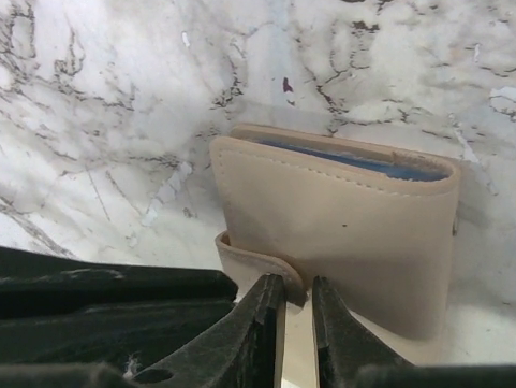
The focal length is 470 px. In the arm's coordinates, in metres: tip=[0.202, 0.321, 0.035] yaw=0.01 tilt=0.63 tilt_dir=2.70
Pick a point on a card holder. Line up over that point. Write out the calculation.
Card holder: at (340, 205)
Spot straight below the gripper: (303, 280)
Gap right in the image ≈ 0.012 m
Gap up in the image ≈ 0.033 m
Image right, in the arm's axes = (cos(yaw), sin(yaw)) = (cos(0.01), sin(0.01)) = (1.000, 0.010)
Image up, in the arm's axes = (-sin(yaw), cos(yaw)) = (-0.010, 1.000)
Move = gap right × image right + gap up × image up = 0.012 × (1.000, 0.010) + 0.033 × (-0.010, 1.000) = (0.012, 0.033) m
New position = tip + move = (0.202, 0.321) + (0.012, 0.033) = (0.214, 0.354) m
Distance to move = √(0.012² + 0.033²) = 0.035 m
Lined up already (within 0.02 m)? 0.035 ≥ 0.02, so no
